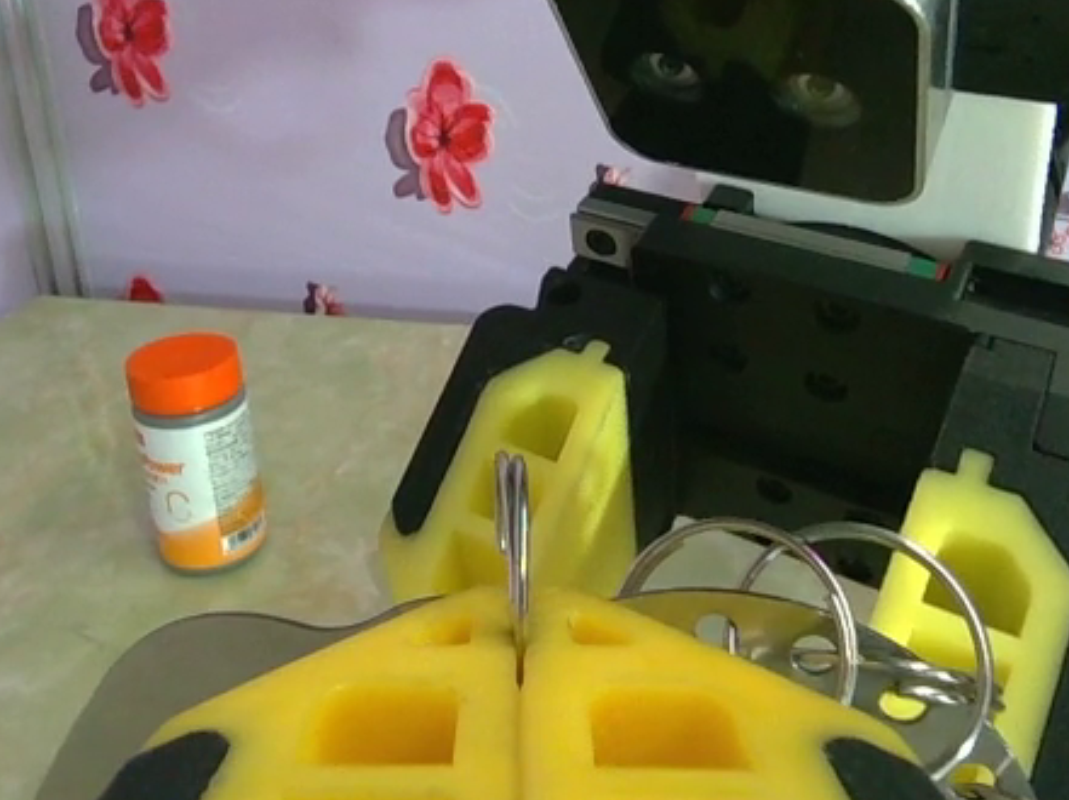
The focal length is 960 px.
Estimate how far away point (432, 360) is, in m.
0.682
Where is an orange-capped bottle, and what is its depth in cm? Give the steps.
Position in the image: (195, 430)
Edge pixels: (176, 335), (219, 569)
Apparent size = √((219 − 176)² + (569 − 335)²) = 238 px
Actual size ≈ 11.5 cm
Depth = focal length × actual size / apparent size = 960 × 11.5 / 238 = 46.4 cm
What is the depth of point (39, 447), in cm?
58.3
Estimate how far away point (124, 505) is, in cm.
52.3
